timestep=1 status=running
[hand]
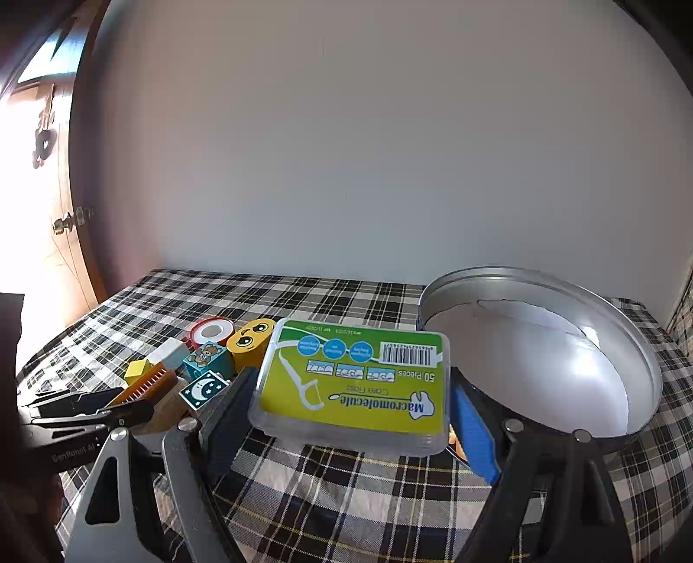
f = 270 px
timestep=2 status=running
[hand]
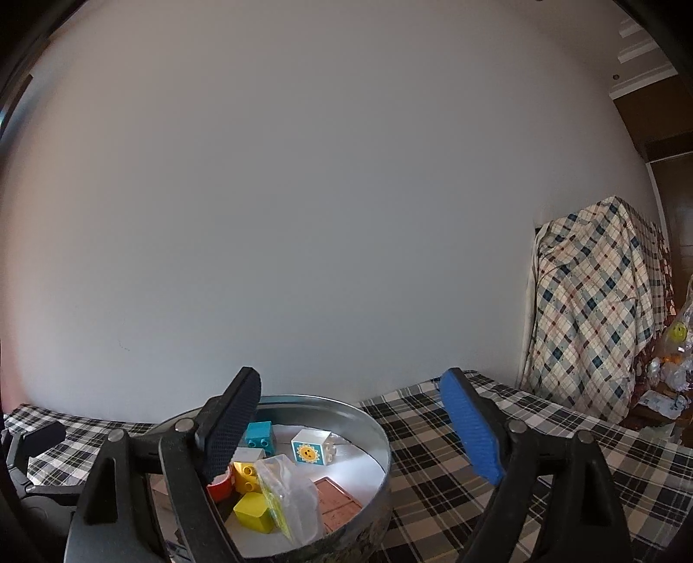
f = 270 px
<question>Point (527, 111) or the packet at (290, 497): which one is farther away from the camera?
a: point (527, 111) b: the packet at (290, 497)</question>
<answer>a</answer>
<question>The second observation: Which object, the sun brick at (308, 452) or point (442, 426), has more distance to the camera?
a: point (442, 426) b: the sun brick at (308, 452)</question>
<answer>a</answer>
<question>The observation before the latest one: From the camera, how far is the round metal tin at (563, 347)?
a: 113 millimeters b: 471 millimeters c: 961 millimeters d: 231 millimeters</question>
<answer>d</answer>
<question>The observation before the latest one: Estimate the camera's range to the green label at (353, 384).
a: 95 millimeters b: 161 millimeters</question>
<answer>a</answer>
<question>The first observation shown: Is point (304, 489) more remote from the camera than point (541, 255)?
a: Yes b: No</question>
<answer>b</answer>
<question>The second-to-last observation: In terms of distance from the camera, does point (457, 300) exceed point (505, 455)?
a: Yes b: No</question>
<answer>a</answer>
